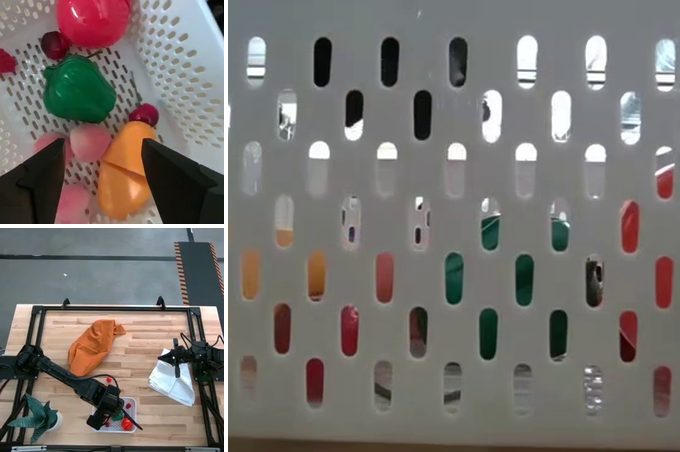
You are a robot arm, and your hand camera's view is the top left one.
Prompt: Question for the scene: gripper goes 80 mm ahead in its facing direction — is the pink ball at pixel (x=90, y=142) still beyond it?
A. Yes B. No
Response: B.

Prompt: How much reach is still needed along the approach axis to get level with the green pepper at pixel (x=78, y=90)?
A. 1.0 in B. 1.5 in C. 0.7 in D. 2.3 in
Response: B.

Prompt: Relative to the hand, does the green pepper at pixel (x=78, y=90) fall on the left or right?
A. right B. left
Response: B.

